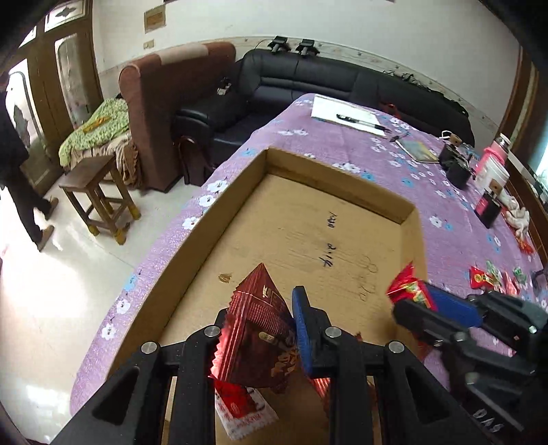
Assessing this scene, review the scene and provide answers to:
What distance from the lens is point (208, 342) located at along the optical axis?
69mm

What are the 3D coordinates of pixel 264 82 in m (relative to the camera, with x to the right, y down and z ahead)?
(-0.040, -1.045, 1.156)

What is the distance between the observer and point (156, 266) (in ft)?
0.580

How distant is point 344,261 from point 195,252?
0.451 ft

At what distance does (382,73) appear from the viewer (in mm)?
974

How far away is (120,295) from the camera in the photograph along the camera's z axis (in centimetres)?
15.8

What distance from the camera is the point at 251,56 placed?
3.512ft

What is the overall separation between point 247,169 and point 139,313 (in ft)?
0.560

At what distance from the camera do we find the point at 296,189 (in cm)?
25.0

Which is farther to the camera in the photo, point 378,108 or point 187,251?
point 378,108

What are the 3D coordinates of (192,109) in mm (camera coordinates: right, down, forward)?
(-440, -717, 976)

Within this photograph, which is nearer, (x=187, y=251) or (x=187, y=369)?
(x=187, y=369)

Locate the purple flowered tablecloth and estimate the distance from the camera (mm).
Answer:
(343, 137), 366 mm

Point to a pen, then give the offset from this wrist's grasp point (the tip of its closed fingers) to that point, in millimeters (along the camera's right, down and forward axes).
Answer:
(363, 123), offset (228, -312, 295)

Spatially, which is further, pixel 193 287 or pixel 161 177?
pixel 161 177

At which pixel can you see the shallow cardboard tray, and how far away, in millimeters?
[192,240], 159 millimeters

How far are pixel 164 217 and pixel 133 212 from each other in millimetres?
217

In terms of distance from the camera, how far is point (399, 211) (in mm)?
224

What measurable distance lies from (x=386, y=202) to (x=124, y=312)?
0.302 meters

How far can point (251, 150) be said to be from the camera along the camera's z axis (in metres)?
0.298

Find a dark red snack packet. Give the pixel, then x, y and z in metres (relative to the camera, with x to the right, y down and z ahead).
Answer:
(260,308), at (-0.004, 0.028, 0.078)
